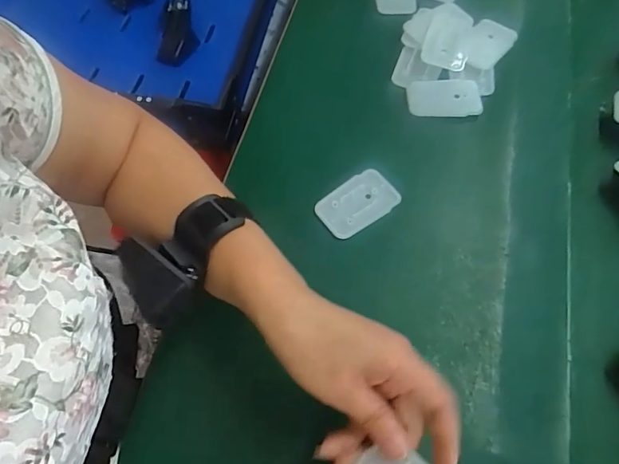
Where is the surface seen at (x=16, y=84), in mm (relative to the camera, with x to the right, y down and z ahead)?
(-143, -72, 219)

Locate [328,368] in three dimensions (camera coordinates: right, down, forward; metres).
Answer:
(0.010, 0.074, 0.241)

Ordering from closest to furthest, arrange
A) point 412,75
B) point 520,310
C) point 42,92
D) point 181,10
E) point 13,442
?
point 13,442
point 42,92
point 520,310
point 412,75
point 181,10

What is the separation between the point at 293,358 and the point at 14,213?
0.152 m

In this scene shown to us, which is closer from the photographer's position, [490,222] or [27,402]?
[27,402]

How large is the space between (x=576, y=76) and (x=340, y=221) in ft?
0.935

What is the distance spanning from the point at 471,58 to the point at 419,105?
7.0 cm

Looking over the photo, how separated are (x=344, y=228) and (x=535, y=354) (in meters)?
0.173

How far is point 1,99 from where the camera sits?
20.5cm

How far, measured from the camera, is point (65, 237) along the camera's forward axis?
0.205 metres

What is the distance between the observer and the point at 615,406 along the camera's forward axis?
0.319 meters

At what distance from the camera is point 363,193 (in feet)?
1.283

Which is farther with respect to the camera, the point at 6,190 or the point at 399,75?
the point at 399,75

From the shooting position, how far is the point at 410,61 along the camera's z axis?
1.467 feet

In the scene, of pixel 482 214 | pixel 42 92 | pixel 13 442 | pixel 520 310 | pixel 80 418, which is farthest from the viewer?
pixel 482 214

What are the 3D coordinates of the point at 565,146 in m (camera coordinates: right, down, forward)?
(0.232, -0.078, 0.406)

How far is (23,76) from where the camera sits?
0.222 metres

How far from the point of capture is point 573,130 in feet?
1.367

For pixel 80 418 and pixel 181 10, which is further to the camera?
pixel 181 10

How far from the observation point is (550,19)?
1.578 feet

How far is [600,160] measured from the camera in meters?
0.404

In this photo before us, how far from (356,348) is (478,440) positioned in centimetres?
13.3

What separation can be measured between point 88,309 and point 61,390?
3.5 cm
